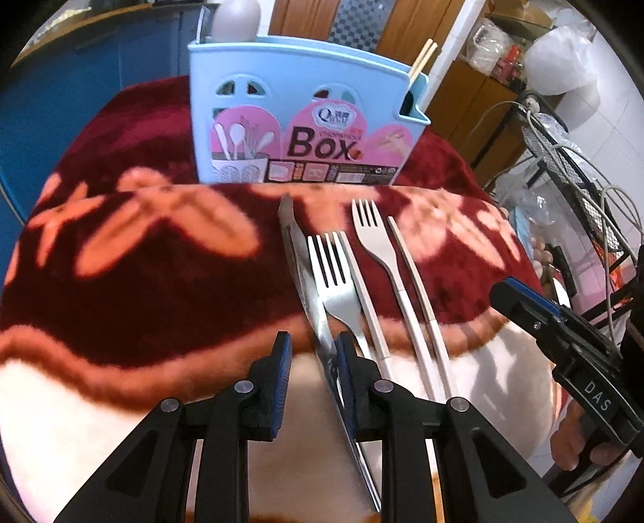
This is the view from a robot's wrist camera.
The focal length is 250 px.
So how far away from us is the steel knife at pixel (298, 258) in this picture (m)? Maybe 0.151 m.
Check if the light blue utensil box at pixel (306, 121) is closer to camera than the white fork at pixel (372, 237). yes
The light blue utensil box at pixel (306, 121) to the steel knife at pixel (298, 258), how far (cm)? 9.5 cm or so.
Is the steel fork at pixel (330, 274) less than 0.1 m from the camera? no
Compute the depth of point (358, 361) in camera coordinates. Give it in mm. Maybe 94 mm.
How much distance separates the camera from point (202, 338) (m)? Maybe 0.118 m.
